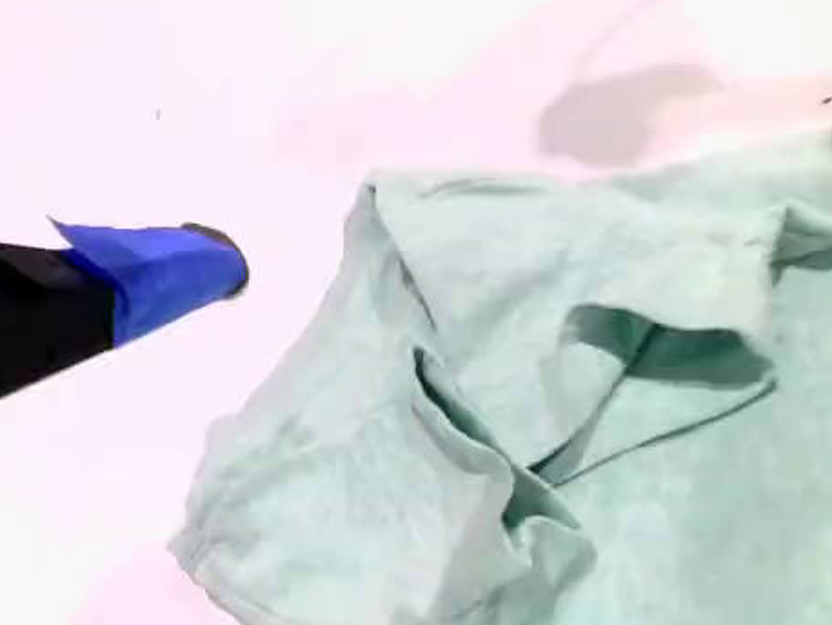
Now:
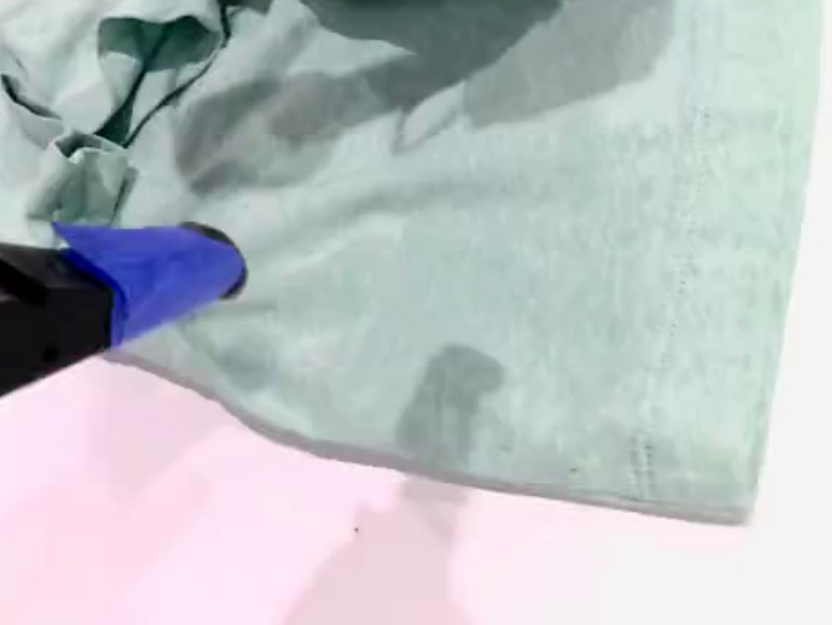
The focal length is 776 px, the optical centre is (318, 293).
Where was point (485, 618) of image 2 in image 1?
out of view
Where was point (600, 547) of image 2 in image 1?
out of view
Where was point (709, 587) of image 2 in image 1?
out of view
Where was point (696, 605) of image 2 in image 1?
out of view
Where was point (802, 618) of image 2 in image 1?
out of view
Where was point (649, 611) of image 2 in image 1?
out of view
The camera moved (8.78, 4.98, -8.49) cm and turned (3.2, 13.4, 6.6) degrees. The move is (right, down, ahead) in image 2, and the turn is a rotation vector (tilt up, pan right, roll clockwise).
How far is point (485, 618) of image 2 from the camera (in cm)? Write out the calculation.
Same point in image 1: out of view, so can't triangulate
Depth by eye ≈ 15.3 cm
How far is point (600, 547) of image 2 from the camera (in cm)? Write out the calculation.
Same point in image 1: out of view, so can't triangulate
Depth by eye ≈ 14.7 cm
